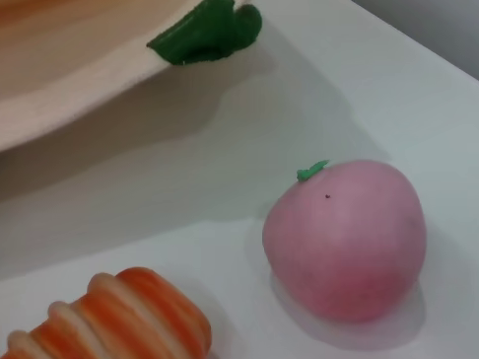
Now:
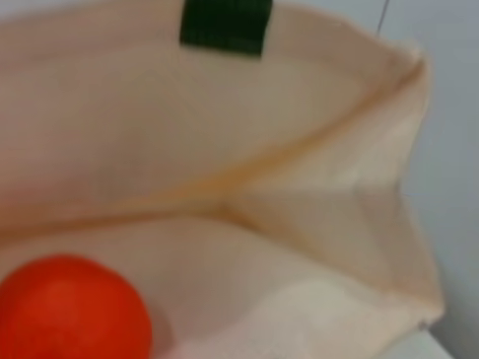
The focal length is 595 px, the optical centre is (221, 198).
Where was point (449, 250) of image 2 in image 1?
out of view
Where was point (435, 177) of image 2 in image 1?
out of view
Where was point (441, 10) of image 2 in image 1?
out of view
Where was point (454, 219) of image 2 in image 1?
out of view
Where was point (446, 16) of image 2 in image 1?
out of view
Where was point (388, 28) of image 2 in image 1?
out of view
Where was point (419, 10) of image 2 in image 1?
out of view
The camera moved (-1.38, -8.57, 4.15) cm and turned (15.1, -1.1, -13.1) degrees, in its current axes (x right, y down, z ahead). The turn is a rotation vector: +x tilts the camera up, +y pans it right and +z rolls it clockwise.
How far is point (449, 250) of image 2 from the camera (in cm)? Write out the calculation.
In image 1: out of view, so can't triangulate
Depth ≈ 42.7 cm
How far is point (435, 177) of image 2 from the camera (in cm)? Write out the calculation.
In image 1: out of view, so can't triangulate
Depth ≈ 43.2 cm
